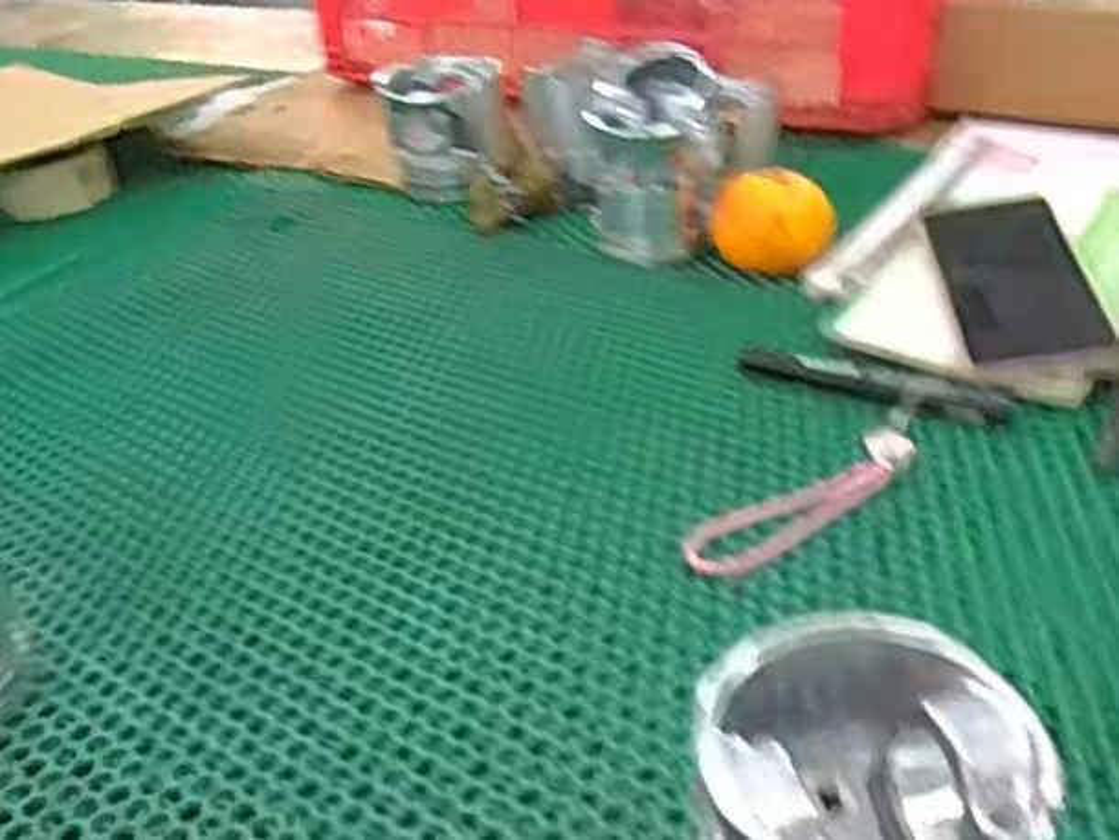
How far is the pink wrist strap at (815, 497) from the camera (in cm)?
54.1
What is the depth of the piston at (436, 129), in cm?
93.2
